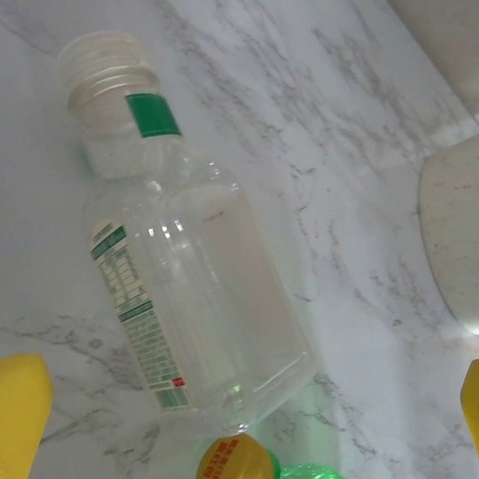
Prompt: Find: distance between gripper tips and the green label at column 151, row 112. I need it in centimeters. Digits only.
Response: 11.6

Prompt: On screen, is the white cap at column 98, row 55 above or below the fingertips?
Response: Above.

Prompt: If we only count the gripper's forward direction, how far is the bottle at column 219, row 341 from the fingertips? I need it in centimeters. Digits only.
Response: 4.1

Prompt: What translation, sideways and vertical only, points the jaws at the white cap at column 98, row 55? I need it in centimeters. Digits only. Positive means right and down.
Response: [-6.4, -6.0]

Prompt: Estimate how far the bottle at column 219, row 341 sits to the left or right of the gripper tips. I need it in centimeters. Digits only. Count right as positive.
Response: -1.3

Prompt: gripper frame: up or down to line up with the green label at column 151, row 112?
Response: up

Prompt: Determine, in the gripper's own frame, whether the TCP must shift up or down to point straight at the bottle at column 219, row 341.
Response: down

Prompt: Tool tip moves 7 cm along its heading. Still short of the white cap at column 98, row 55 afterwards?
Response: Yep.

